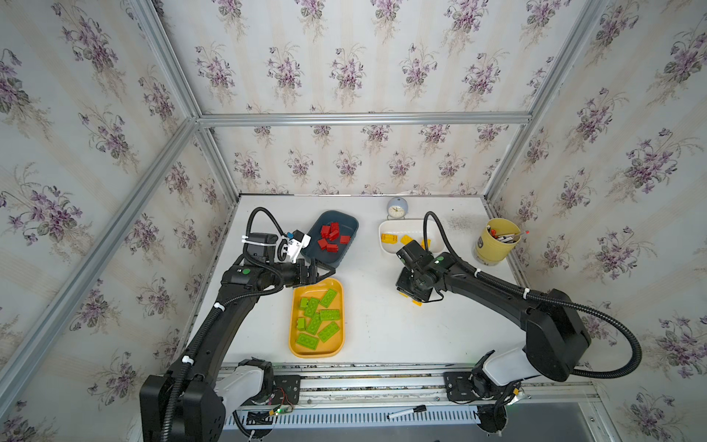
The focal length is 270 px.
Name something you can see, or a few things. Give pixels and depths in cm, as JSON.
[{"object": "green lego brick", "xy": [325, 315], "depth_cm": 85.8}, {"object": "yellow pen cup", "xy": [499, 236], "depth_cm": 98.7}]
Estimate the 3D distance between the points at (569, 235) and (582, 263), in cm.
10.0
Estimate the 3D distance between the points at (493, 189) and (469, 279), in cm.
84.0
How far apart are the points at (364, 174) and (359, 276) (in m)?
0.474
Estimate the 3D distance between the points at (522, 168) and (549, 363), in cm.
85.0
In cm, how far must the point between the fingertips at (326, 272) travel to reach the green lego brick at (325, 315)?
18.8
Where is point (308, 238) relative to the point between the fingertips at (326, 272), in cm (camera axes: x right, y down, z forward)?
-4.6, -9.6, -2.0
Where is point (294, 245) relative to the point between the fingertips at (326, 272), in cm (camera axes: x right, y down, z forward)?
-7.9, -7.8, -3.7
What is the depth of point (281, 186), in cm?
124.7
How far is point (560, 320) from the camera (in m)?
0.481
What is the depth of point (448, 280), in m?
0.586
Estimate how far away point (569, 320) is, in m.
0.450
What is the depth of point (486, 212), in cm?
121.8
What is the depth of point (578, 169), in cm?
82.3
